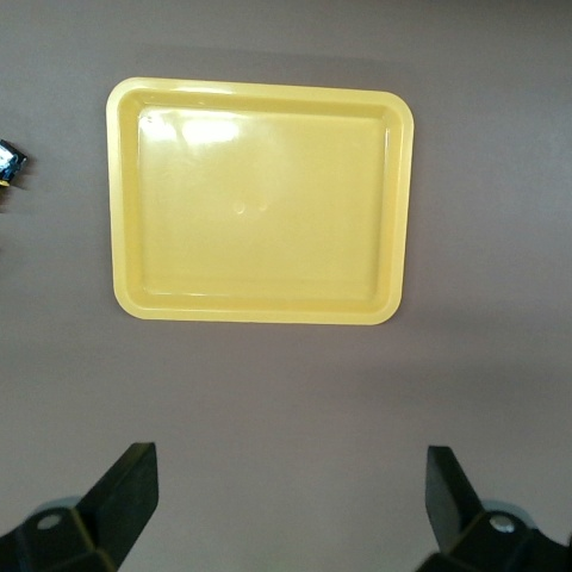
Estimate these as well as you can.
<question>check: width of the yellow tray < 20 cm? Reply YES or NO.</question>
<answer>NO</answer>
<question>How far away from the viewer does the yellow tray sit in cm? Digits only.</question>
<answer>54.1</answer>
